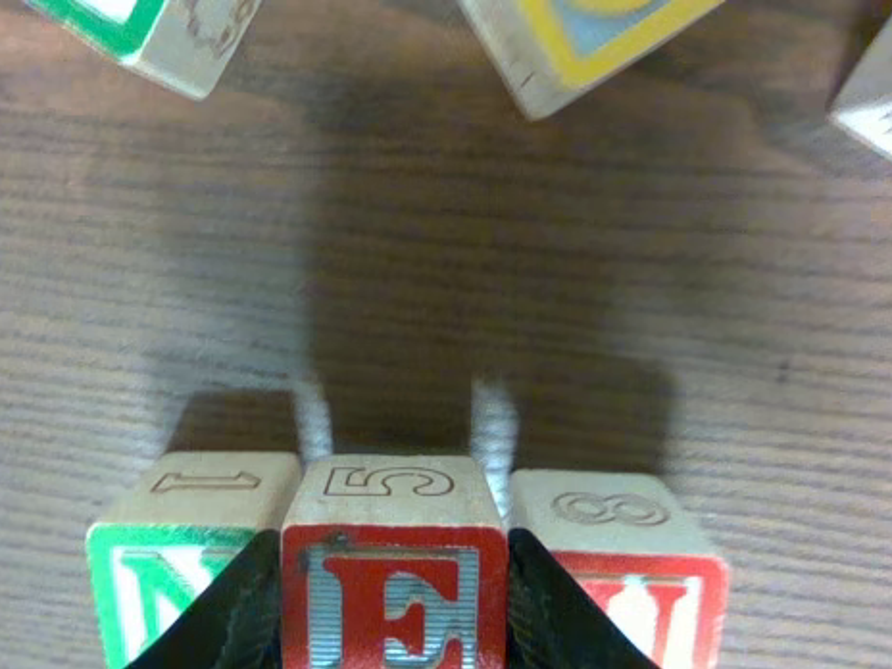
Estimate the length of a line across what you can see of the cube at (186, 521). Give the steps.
Physical size ~ 3.8 cm
Edges: (96, 605), (262, 453)
Size in pixels = sqrt((262 - 96)**2 + (605 - 453)**2) = 225 px
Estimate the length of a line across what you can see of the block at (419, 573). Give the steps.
Physical size ~ 2.9 cm
Edges: (283, 573), (504, 573)
Size in pixels = 504 - 283 = 221 px
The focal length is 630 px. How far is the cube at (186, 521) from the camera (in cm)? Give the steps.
Distance = focal length * physical size / size in pixels = 630 * 3.8 / 225 = 10.6 cm
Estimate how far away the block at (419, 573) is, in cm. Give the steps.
Distance = focal length * physical size / size in pixels = 630 * 2.9 / 221 = 8.3 cm
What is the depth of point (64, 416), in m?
0.129
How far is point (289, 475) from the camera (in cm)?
11.8
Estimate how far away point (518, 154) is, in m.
0.112
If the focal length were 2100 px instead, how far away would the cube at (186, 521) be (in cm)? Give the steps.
Distance = focal length * physical size / size in pixels = 2100 * 3.8 / 225 = 35.5 cm
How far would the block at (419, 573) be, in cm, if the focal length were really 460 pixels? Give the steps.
Distance = focal length * physical size / size in pixels = 460 * 2.9 / 221 = 6.0 cm
